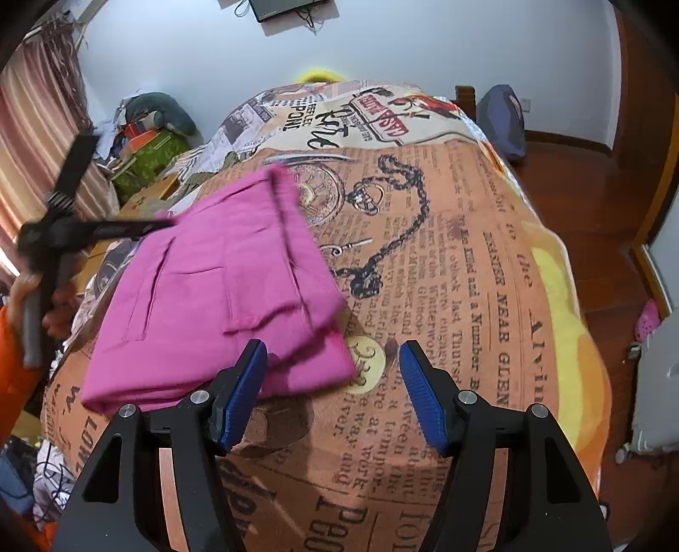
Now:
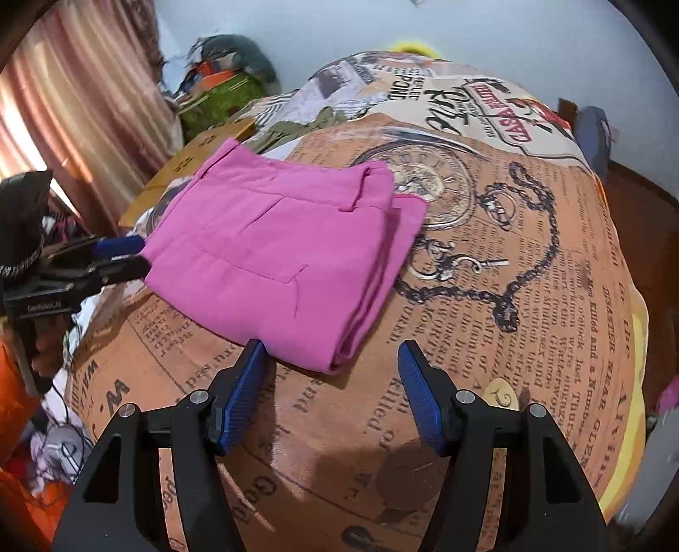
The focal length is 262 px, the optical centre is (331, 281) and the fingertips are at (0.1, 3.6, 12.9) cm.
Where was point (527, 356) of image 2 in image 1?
[392, 310]
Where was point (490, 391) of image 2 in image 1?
[347, 346]
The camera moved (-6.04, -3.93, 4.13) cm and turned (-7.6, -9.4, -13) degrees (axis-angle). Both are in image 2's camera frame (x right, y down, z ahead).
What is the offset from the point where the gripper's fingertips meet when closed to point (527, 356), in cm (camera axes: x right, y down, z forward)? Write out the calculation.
In image 1: (392, 310)
Lens distortion: too large to triangulate
Depth by eye ≈ 13.1 cm
Right of the camera ≈ 12.8 cm
Down from the camera ≈ 4.9 cm
Offset = (right, down, depth) − fingertips = (12.8, 4.9, 13.1) − (0.1, 3.6, 12.9) = (12.7, 1.3, 0.2) cm
If I closed now, would that point be between the fingertips? no
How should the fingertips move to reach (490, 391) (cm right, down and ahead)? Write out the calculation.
In image 1: (347, 346)
Lens distortion: too large to triangulate
Depth by eye ≈ 12.2 cm
Right of the camera ≈ 9.2 cm
Down from the camera ≈ 6.4 cm
Offset = (right, down, depth) − fingertips = (9.2, 6.4, 12.2) − (0.1, 3.6, 12.9) = (9.1, 2.8, -0.7) cm
If I closed now, would that point be between the fingertips? no
